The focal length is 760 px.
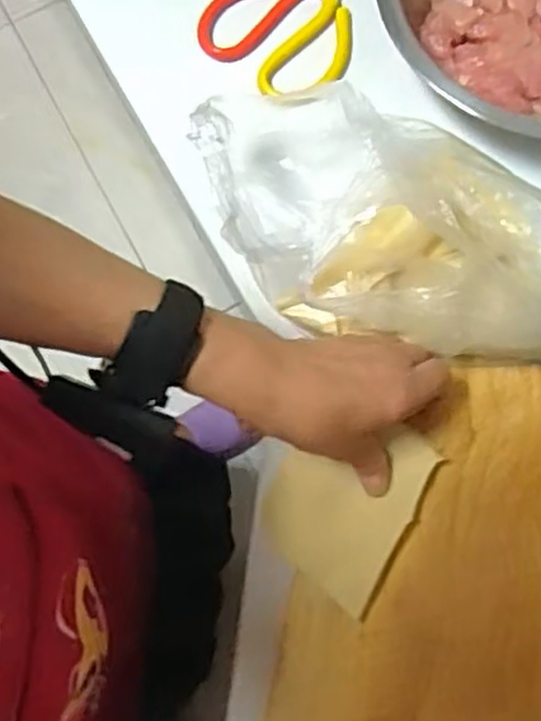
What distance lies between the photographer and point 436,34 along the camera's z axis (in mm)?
559

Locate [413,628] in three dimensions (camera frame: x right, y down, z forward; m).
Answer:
(0.088, 0.158, 0.497)

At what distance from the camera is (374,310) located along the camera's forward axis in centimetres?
46.2

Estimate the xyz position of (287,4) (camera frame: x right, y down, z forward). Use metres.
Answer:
(0.014, -0.309, 0.615)

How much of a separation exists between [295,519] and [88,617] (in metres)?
0.132

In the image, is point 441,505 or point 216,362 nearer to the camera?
point 216,362

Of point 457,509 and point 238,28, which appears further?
point 238,28

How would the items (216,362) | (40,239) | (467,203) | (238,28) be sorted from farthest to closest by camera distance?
1. (238,28)
2. (467,203)
3. (216,362)
4. (40,239)

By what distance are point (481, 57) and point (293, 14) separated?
0.551ft

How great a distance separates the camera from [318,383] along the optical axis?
1.382 feet

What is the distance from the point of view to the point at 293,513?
19.75 inches

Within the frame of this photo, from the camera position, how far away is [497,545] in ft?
1.640

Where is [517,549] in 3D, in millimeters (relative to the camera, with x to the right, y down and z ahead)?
(155, 114, 498)

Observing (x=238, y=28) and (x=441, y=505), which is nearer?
(x=441, y=505)

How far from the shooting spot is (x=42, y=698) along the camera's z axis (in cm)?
43.7

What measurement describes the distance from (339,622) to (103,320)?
0.241 meters

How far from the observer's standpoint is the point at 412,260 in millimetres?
513

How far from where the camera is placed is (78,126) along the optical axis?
142.1 centimetres

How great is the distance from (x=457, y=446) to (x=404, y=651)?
12.5 centimetres

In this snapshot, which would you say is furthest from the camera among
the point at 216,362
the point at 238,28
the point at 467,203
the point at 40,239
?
the point at 238,28

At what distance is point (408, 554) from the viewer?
503mm

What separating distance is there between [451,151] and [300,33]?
0.200 metres

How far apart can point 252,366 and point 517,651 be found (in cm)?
24.5
